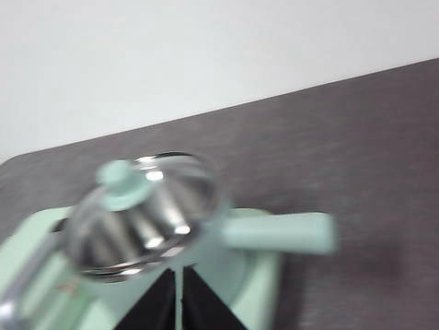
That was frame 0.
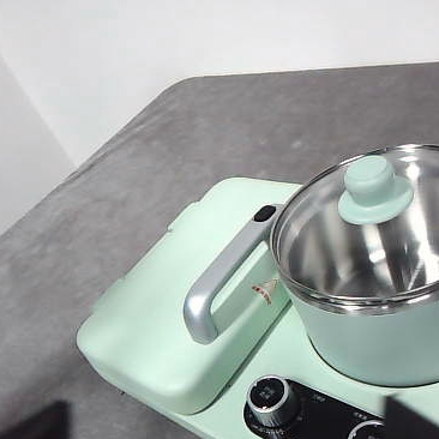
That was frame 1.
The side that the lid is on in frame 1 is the right.
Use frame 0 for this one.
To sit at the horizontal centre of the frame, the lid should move right.
